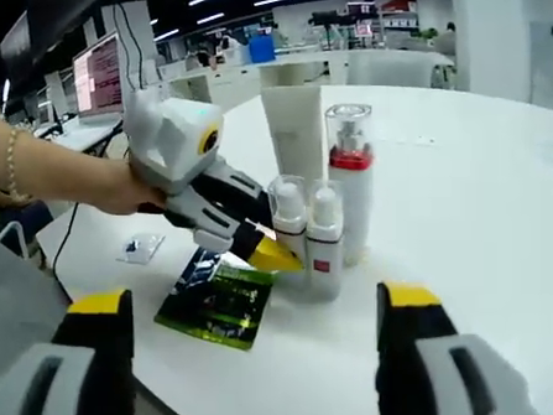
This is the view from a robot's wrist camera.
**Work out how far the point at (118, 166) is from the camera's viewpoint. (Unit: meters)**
Roughly 0.208 m from the viewpoint.

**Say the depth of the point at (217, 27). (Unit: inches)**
187.3 in or so.

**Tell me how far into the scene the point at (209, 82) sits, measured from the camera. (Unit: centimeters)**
Depth: 279.5 cm.

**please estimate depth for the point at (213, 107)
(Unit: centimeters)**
Around 19.7 cm.

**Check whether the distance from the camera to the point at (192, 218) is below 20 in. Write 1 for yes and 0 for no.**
1

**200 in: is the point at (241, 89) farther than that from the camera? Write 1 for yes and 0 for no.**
0

